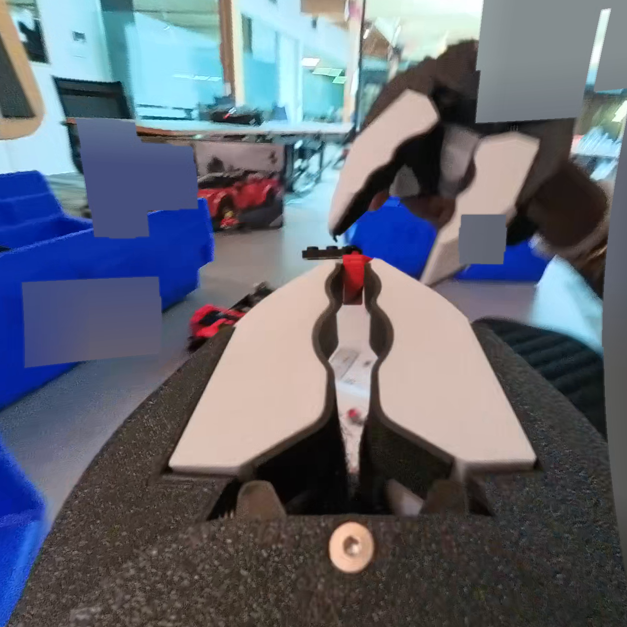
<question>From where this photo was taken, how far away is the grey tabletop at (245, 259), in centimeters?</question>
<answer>54.3cm</answer>
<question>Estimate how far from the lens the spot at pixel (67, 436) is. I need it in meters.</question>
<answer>0.249m</answer>
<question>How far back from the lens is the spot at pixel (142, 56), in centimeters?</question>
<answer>486.8cm</answer>
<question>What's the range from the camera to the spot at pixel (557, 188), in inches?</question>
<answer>7.8in</answer>
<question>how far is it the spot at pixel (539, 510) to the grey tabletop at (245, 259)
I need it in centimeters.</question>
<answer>51.6cm</answer>
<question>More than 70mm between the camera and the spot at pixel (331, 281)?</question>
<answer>Yep</answer>
